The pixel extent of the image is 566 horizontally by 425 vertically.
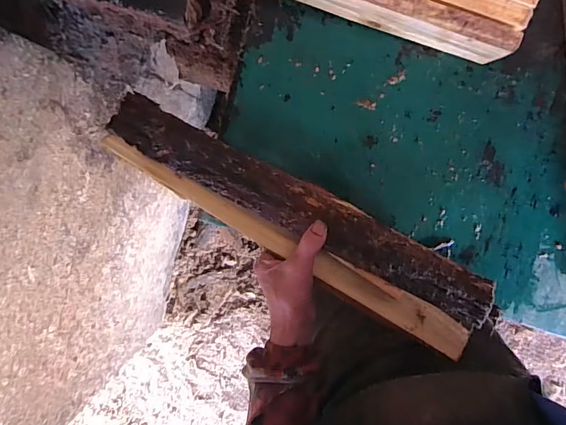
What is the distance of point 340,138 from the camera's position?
51.6 centimetres

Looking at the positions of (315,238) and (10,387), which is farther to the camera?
(10,387)

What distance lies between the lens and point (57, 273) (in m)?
0.671

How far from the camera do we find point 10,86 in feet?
1.556

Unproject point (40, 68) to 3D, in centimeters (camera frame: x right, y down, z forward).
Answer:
(-28.8, -17.1, 51.3)

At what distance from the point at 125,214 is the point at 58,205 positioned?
244mm

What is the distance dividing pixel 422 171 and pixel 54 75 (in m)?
0.481

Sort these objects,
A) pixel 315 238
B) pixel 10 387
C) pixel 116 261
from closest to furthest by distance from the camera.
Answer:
pixel 315 238 → pixel 10 387 → pixel 116 261

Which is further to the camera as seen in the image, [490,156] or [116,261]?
[116,261]

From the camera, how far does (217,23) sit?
51.1 cm

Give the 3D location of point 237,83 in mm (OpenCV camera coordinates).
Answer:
(-56, -161, 524)

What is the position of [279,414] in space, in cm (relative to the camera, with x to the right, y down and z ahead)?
(-0.3, 21.6, 43.2)

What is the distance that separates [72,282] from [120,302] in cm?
25.6

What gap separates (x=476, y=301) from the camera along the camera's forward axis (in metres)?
0.467

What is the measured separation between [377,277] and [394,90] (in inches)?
9.06

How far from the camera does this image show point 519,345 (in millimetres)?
1359

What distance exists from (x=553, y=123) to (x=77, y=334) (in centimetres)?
84.9

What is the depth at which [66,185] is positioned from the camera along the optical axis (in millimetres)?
632

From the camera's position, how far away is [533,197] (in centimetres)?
50.9

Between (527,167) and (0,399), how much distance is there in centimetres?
78.9

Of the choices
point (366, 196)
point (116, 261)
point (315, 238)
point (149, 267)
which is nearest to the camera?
point (315, 238)

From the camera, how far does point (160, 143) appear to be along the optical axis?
49.8 cm
